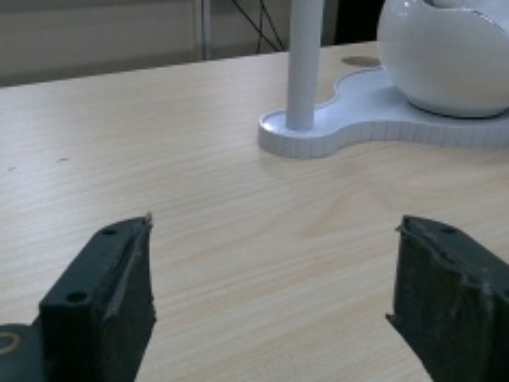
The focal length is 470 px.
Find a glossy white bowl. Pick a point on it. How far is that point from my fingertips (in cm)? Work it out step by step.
Where the fingertips would meet: at (277, 248), depth ≈ 11.4 cm
Glossy white bowl: at (462, 70), depth ≈ 31.4 cm
Ahead = object depth − fingertip depth = 31.4 − 11.4 = 20.0 cm
Right of the fingertips ≈ 14.1 cm
Down from the fingertips ≈ -10.6 cm
Total distance = √(ahead² + right² + down²) = √(20.0² + 14.1² + (-10.6)²) = 26.7 cm
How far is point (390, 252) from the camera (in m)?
0.230
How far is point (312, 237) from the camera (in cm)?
24.1
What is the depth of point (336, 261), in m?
0.224
